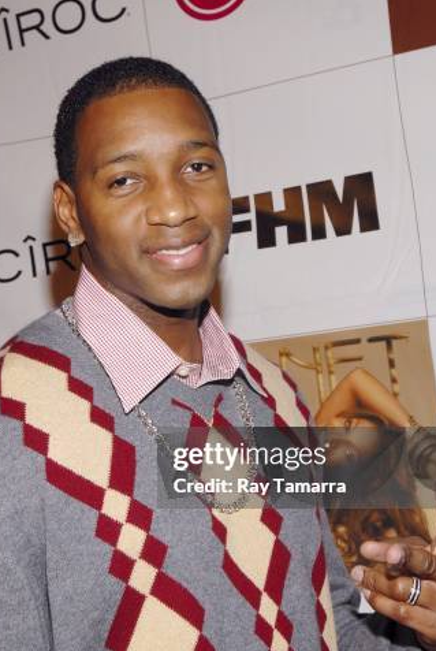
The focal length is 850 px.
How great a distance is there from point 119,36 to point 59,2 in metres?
0.15

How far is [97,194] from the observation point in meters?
0.93

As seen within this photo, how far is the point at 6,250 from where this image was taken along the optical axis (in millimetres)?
1690

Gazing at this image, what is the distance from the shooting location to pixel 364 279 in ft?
4.85

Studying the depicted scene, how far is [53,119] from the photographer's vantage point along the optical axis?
65.9 inches

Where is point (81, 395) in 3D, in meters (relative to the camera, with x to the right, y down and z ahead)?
(-0.14, 0.07, 0.88)

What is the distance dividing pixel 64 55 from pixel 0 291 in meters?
0.48

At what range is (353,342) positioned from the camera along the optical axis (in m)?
1.48

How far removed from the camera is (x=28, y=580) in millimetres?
766

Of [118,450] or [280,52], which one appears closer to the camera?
[118,450]

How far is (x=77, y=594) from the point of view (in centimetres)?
80

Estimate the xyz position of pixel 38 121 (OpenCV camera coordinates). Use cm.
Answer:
(-35, -40, 168)

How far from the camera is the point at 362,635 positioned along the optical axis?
1.05 metres

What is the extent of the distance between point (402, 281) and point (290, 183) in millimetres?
266

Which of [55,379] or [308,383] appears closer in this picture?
[55,379]

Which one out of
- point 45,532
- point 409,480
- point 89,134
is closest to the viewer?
point 45,532

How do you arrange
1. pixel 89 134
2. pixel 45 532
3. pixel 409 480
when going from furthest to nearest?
pixel 409 480, pixel 89 134, pixel 45 532

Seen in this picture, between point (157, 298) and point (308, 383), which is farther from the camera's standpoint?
point (308, 383)

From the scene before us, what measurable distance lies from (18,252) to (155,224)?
2.75ft

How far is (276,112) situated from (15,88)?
55cm

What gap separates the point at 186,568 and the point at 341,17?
104 cm

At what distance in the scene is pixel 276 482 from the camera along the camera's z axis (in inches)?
39.6

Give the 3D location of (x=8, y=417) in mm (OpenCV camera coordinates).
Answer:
(-203, 90, 826)
